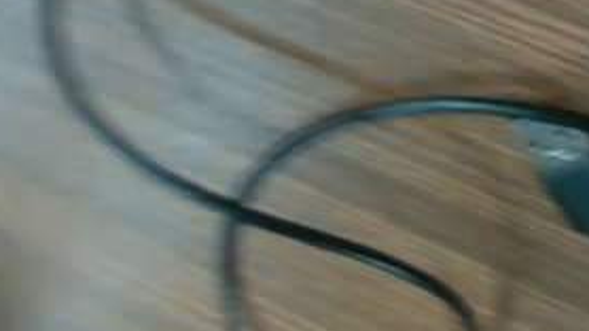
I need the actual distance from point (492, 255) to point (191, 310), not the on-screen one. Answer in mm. 101 millimeters.
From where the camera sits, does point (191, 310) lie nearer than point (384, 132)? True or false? False.
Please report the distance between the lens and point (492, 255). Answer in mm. 166 millimeters.
